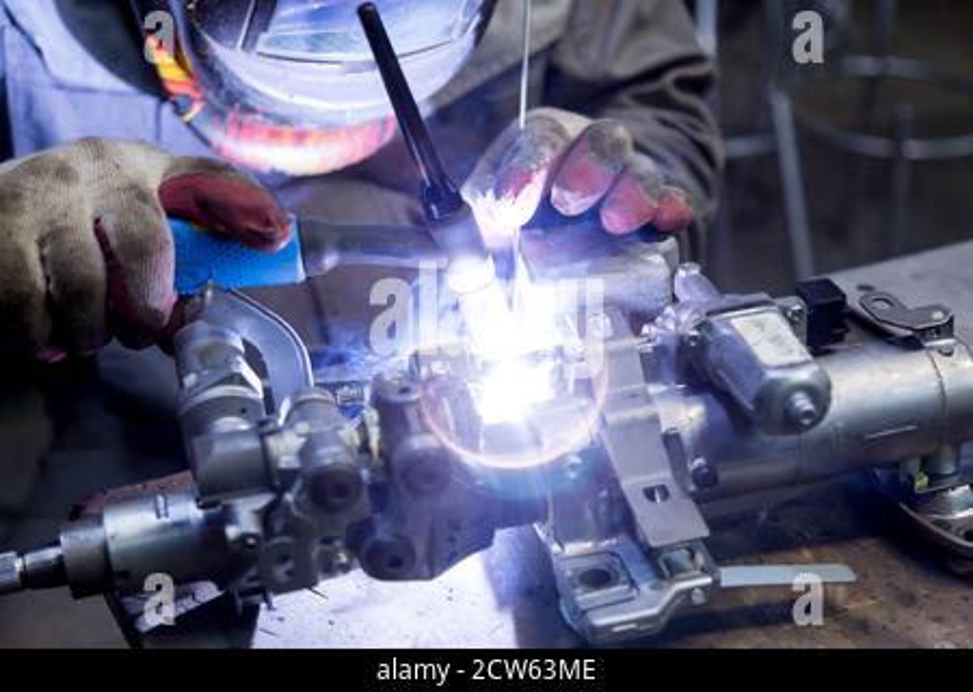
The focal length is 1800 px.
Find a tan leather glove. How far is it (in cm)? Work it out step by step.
Pixel: (571, 178)
Opposite edges: (476, 169), (686, 195)
Span in pixels = sqrt((686 - 476)^2 + (195 - 169)^2) = 212 px
Actual span: about 11.4 cm
Distance from the camera = focal length * actual span / span in pixels = 1800 * 11.4 / 212 = 96.8 cm
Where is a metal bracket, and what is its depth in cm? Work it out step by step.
Pixel: (643, 448)
Opposite edges: (608, 316), (671, 543)
Span in pixels = sqrt((671 - 608)^2 + (543 - 316)^2) = 236 px
Actual span: about 10.7 cm
Distance from the camera = focal length * actual span / span in pixels = 1800 * 10.7 / 236 = 81.6 cm
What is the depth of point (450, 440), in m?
0.799
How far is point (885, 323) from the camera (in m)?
0.883
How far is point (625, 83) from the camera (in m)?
1.288
